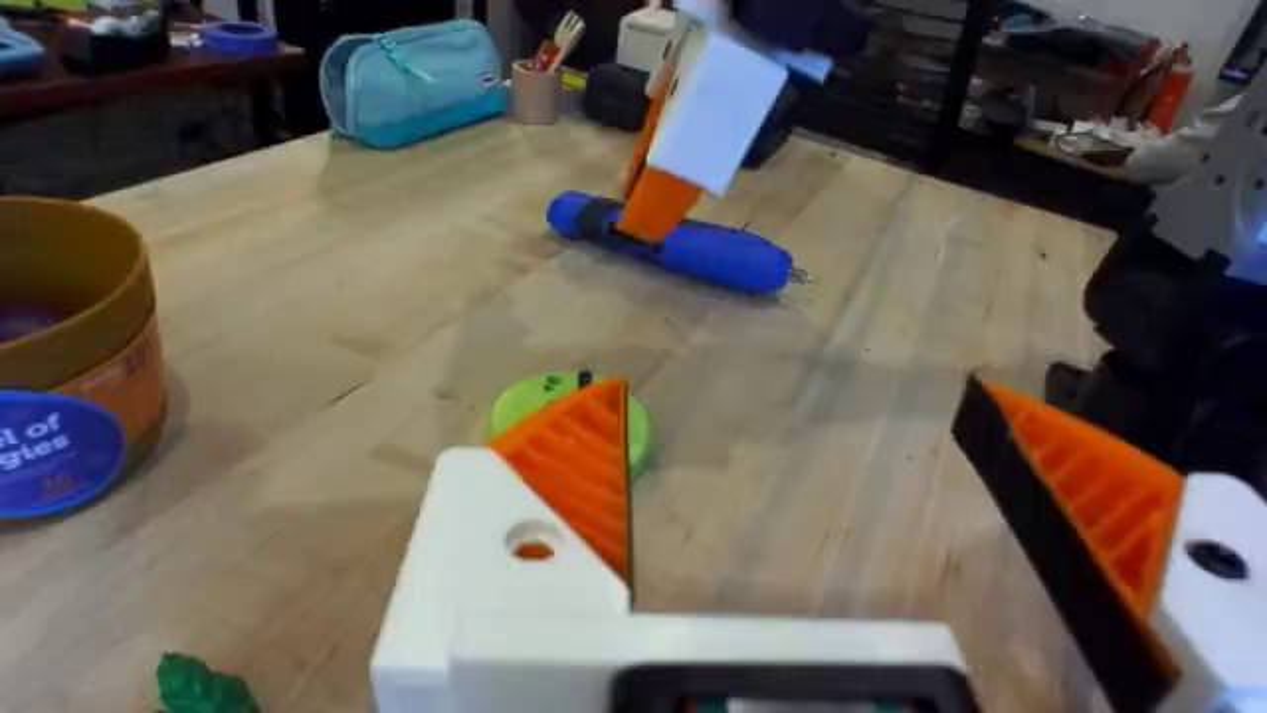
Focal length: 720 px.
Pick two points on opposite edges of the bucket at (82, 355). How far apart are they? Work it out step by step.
True size ≈ 14.4 cm
Edges: (83, 206), (83, 504)
Size in pixels = 504 − 206 = 298 px
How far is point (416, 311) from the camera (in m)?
0.497
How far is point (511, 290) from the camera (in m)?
0.540
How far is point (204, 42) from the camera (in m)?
1.422
